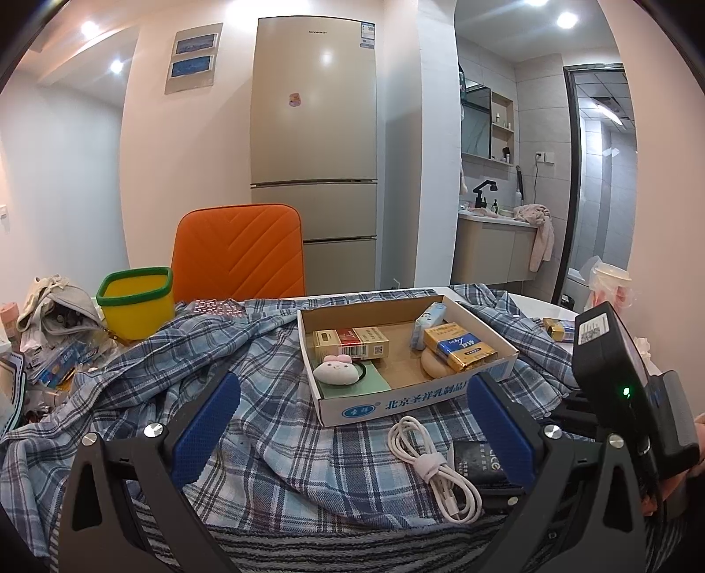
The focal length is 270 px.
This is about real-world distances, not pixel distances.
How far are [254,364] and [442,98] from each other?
4.668 feet

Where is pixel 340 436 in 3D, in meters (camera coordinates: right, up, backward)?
(-0.010, -0.132, -0.228)

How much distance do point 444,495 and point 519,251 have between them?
5.740 ft

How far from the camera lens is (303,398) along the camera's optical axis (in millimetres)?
267

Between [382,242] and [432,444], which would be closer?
[432,444]

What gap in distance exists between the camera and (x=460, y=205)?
1704mm

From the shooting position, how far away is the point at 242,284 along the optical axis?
23.16 inches

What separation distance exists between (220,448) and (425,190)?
4.271 ft

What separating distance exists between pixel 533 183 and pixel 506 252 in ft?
2.623

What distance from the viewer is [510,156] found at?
1672 millimetres

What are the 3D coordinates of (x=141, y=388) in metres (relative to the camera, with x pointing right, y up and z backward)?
(-0.216, -0.098, -0.205)

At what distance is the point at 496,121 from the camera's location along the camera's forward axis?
1.532 m

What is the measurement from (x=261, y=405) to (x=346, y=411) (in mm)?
95

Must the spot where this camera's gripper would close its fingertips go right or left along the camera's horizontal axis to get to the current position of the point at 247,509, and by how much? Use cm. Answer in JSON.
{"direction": "left", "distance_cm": 7.8}

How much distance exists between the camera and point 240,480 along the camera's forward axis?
162 millimetres

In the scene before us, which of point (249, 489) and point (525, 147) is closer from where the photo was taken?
point (249, 489)

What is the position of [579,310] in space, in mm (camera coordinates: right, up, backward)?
(2017, -138, -1753)

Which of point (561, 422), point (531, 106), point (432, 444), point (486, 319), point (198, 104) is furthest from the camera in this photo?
point (531, 106)

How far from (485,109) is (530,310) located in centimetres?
184.7

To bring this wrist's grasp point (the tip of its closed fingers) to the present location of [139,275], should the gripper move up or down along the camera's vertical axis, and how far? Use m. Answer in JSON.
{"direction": "up", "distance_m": 0.068}

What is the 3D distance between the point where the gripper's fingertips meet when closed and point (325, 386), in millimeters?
161

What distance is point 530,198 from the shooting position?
67.50 inches

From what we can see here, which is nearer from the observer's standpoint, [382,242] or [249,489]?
[249,489]

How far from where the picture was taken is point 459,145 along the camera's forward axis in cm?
116.4

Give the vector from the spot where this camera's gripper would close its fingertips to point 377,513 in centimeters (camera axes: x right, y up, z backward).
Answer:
(2.0, -12.3, -1.7)

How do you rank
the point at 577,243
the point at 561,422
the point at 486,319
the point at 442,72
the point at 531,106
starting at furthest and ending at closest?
the point at 577,243, the point at 531,106, the point at 442,72, the point at 486,319, the point at 561,422

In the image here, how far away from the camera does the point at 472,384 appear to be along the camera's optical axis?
100mm
